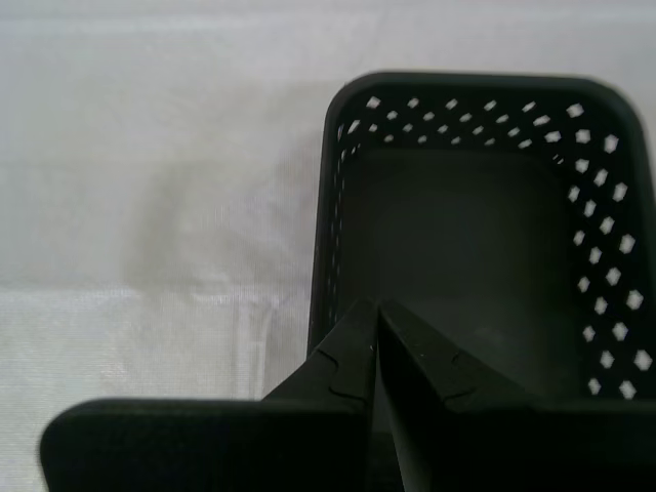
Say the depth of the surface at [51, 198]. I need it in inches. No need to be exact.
It's 10 in away.

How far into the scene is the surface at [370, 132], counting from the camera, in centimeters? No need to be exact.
Roughly 22 cm.

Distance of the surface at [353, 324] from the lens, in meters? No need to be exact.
It's 0.09 m away.

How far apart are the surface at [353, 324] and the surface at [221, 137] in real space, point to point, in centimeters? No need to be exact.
About 21 cm apart.

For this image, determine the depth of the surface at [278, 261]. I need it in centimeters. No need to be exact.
Roughly 23 cm from the viewpoint.

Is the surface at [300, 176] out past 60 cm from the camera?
no

